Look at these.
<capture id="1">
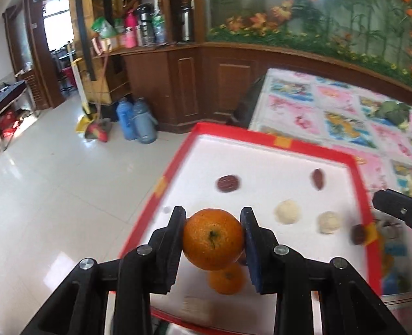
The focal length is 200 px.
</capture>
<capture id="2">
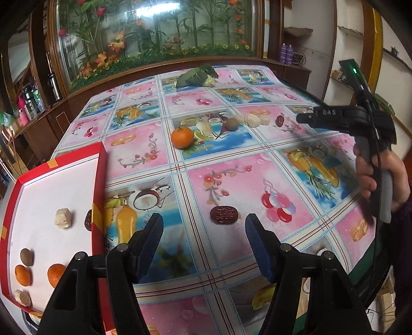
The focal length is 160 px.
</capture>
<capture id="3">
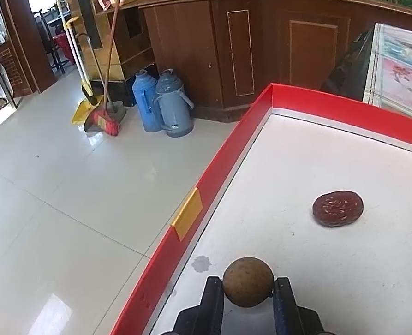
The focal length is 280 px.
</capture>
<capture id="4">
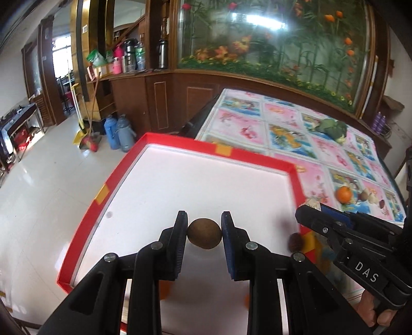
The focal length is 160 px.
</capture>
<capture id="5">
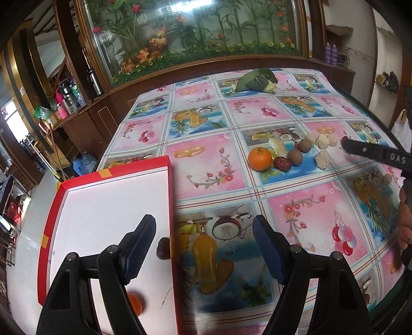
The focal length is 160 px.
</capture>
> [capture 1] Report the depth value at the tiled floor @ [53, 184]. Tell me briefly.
I'd say 134.7 centimeters.
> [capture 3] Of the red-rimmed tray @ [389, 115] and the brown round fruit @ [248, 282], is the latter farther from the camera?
No
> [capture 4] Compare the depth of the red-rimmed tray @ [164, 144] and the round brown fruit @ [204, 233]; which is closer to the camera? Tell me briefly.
The closer one is the round brown fruit.
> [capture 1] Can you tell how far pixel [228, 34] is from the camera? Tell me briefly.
Around 118.8 centimeters.
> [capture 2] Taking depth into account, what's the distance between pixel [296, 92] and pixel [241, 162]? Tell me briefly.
roughly 46.5 centimeters
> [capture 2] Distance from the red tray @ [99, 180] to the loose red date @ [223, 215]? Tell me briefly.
Estimated: 16.6 centimeters.
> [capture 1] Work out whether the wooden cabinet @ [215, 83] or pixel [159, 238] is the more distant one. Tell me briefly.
The more distant is the wooden cabinet @ [215, 83].
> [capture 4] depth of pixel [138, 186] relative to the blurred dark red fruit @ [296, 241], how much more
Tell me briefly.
4.9 centimeters farther.
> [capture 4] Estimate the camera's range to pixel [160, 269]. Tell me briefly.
6.7 centimeters, roughly.
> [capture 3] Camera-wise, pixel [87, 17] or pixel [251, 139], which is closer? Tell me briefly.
Pixel [251, 139] is nearer the lens.
